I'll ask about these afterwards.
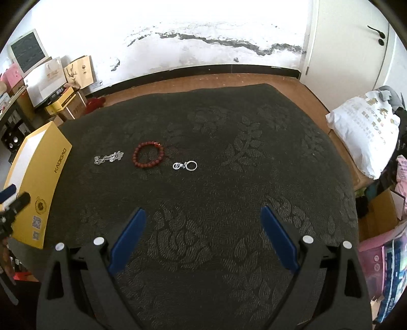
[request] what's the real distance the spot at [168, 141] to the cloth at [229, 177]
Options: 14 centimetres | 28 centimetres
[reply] 14 centimetres
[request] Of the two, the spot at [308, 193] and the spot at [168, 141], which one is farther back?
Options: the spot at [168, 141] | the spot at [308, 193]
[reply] the spot at [168, 141]
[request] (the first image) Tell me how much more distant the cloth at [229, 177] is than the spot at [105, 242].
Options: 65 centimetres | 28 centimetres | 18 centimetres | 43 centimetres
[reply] 18 centimetres
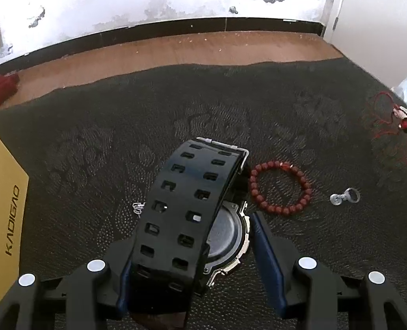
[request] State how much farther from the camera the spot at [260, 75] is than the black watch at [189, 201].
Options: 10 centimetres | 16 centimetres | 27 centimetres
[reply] 27 centimetres
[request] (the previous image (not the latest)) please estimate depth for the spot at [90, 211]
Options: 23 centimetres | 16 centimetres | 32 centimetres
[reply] 23 centimetres
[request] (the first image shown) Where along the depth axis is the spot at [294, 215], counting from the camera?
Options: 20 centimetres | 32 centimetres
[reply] 20 centimetres
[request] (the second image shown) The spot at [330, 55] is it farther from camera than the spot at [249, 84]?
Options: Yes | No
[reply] Yes
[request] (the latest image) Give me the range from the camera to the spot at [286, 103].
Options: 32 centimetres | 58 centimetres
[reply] 32 centimetres
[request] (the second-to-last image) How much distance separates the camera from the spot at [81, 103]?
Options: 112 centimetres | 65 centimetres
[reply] 112 centimetres
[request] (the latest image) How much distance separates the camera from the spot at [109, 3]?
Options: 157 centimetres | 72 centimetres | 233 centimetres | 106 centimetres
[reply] 106 centimetres
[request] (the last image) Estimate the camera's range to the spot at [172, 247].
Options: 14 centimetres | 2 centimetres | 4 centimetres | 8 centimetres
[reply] 8 centimetres
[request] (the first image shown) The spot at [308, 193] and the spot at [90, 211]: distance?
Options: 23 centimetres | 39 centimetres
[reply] 39 centimetres
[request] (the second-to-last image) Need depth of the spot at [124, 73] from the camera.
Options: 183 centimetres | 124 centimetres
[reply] 124 centimetres
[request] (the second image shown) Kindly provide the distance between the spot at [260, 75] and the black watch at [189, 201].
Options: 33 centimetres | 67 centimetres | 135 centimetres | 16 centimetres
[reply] 33 centimetres
